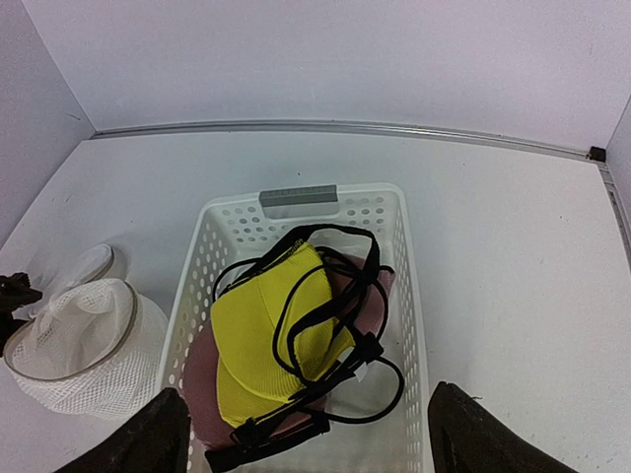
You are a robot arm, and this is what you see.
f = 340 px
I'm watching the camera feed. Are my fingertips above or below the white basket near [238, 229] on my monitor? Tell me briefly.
In the camera image, the fingertips are below the white basket near [238, 229].
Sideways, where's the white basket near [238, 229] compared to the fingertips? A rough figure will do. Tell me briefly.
80 mm to the left or so.
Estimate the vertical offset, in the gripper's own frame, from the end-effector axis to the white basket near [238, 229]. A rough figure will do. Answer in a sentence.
You'd move 69 mm down.
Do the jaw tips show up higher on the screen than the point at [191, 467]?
Yes.
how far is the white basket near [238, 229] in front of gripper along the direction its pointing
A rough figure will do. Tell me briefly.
280 mm forward.
